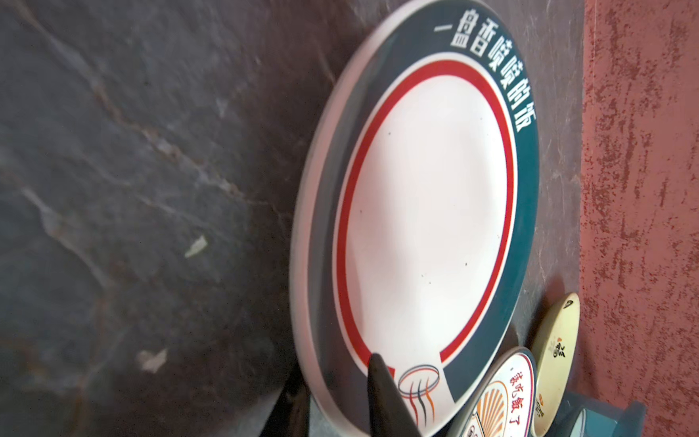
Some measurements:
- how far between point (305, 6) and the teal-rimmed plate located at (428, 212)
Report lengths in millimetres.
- Best guess: 89 mm.
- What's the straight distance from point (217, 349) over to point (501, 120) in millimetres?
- Best guess: 165 mm.
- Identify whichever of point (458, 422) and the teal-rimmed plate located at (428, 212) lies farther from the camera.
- Point (458, 422) is farther.
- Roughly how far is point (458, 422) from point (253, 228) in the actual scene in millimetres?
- Roughly 197 mm.
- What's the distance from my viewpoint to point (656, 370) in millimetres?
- 447 mm from the camera.
